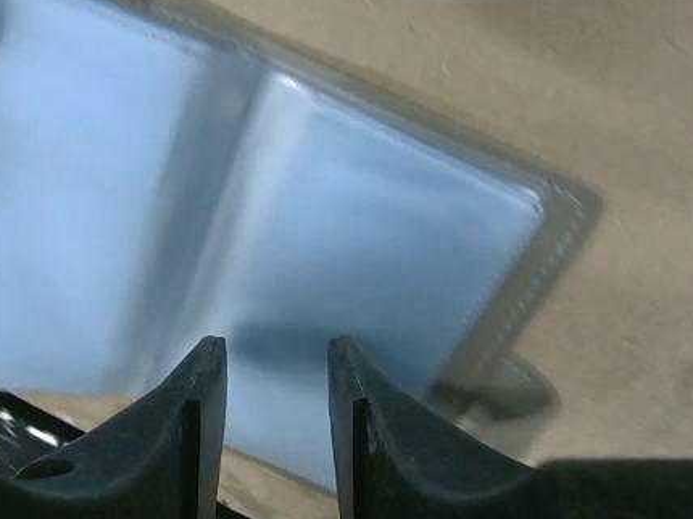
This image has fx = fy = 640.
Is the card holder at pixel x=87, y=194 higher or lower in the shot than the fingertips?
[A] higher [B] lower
[A]
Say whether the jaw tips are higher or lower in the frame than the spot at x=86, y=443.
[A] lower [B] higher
[B]
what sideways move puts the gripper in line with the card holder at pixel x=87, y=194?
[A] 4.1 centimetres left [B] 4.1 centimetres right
[A]
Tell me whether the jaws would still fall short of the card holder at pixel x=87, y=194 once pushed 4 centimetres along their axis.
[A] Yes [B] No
[B]
